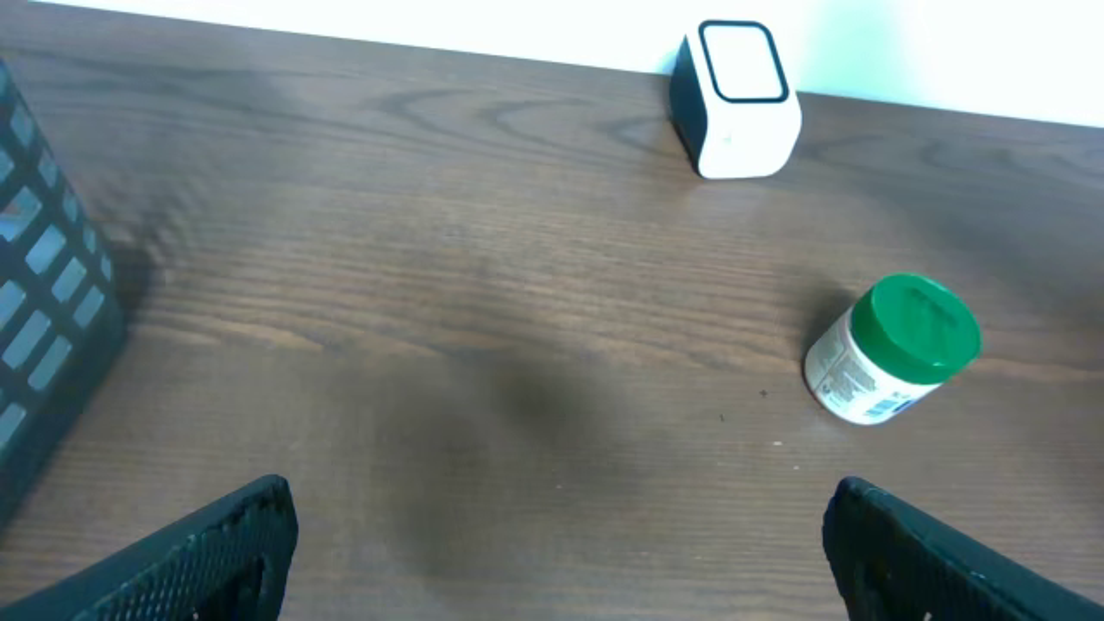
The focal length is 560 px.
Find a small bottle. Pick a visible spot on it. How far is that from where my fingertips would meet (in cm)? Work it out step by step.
Where the fingertips would meet: pixel (551, 509), depth ≈ 9.5 cm
Small bottle: pixel (894, 347), depth ≈ 31.2 cm
Ahead = object depth - fingertip depth = 31.2 - 9.5 = 21.7 cm
Right of the fingertips ≈ 19.0 cm
Down from the fingertips ≈ -1.3 cm
Straight-line distance = sqrt(ahead^2 + right^2 + down^2) = sqrt(21.7^2 + 19.0^2 + (-1.3)^2) = 28.9 cm
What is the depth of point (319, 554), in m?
0.285
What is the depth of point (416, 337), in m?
0.365
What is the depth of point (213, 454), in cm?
30.5
